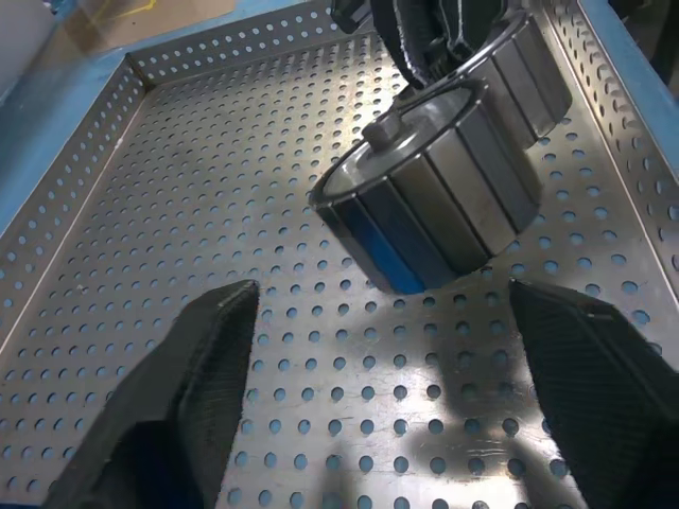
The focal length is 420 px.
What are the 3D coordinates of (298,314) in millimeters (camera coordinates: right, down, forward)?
(-22, 31, 222)

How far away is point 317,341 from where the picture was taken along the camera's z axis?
20.9 cm

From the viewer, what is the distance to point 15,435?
23.4 cm

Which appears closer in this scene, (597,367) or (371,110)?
(597,367)

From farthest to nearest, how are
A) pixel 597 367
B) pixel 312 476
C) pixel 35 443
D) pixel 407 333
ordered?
1. pixel 35 443
2. pixel 407 333
3. pixel 312 476
4. pixel 597 367

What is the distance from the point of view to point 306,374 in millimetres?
201

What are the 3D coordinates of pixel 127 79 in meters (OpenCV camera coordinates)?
(-0.219, -0.184, 0.422)

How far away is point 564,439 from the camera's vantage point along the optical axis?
7.9cm

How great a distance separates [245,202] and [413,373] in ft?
0.555

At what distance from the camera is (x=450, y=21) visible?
93 millimetres

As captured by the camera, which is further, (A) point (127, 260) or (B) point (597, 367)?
(A) point (127, 260)

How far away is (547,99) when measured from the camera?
0.090 meters

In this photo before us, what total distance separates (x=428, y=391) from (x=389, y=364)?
0.021 meters

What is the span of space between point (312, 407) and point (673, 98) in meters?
0.253

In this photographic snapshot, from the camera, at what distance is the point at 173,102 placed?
41.2 centimetres

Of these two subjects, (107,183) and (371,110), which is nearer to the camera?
(371,110)

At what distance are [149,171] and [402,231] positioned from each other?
0.337 m

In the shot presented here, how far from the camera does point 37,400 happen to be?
0.798 feet

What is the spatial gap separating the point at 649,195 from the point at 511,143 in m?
0.163

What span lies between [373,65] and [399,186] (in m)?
0.311

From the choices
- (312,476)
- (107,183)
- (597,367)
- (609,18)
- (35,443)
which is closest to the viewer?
(597,367)

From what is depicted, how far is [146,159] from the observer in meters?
0.364

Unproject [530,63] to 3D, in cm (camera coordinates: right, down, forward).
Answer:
(4.0, -4.1, 8.6)
